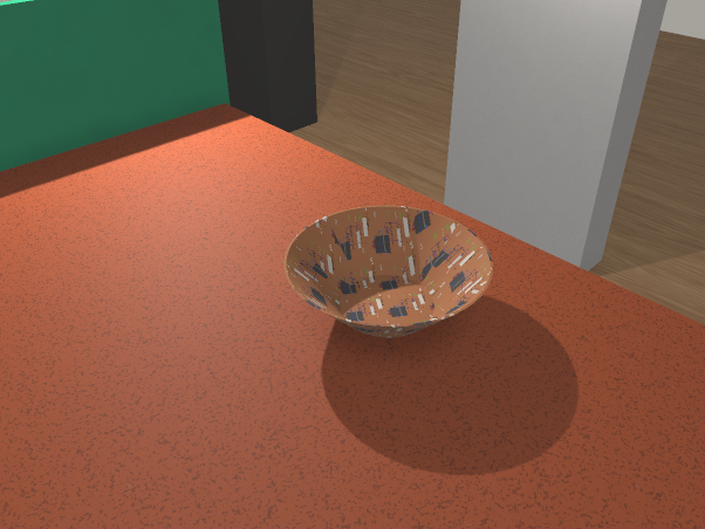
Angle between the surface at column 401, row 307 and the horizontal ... 0 degrees
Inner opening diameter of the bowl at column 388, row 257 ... 0.23 m
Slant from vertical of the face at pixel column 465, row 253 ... 41 degrees
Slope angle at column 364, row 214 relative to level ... 48 degrees
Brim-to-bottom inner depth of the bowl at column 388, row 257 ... 0.07 m
